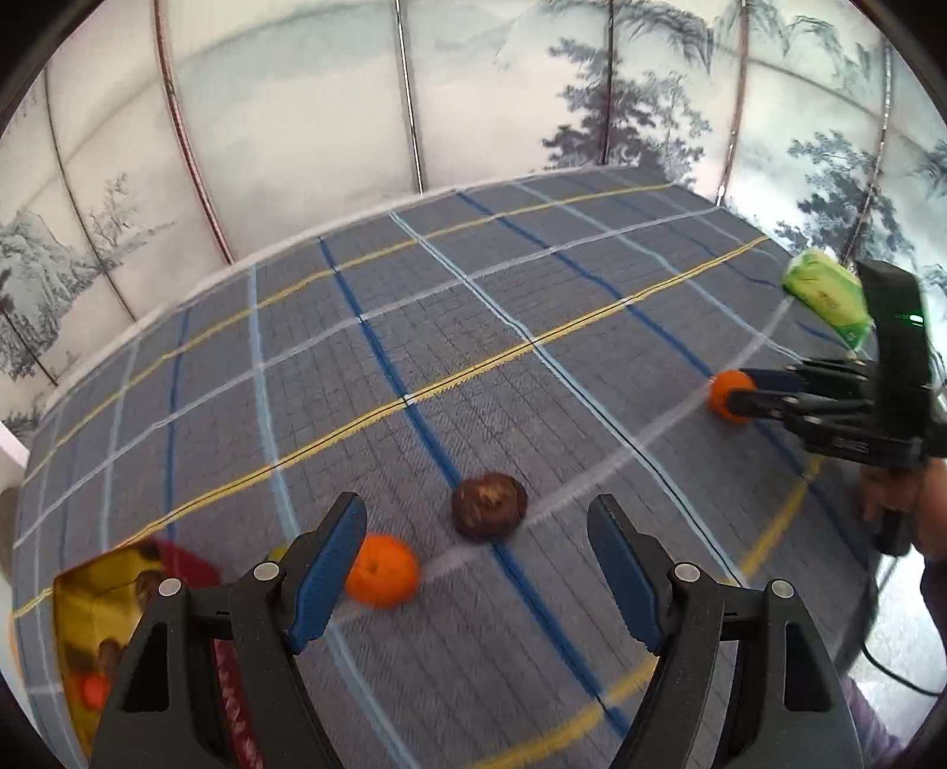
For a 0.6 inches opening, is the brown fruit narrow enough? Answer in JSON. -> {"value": false}
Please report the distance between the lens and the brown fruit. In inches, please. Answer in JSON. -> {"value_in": 6.8}
